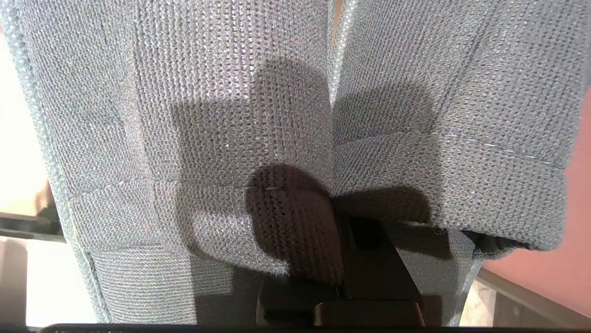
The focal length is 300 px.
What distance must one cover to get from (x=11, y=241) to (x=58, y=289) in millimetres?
67

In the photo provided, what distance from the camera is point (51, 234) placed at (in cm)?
31.5

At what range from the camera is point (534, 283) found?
17.23 inches

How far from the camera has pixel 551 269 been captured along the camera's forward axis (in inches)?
16.43

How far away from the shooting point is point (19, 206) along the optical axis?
530mm

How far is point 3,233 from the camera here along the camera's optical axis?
30.1 cm

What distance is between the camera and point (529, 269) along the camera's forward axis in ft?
1.48

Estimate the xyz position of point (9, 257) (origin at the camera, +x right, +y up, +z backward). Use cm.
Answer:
(-29.1, -9.2, -29.7)

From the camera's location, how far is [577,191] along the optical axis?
1.293 feet

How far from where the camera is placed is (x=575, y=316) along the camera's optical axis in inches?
14.59

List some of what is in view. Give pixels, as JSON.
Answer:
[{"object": "slippers", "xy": [286, 116]}]

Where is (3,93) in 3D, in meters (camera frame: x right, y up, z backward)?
(-0.526, 0.130, -0.527)
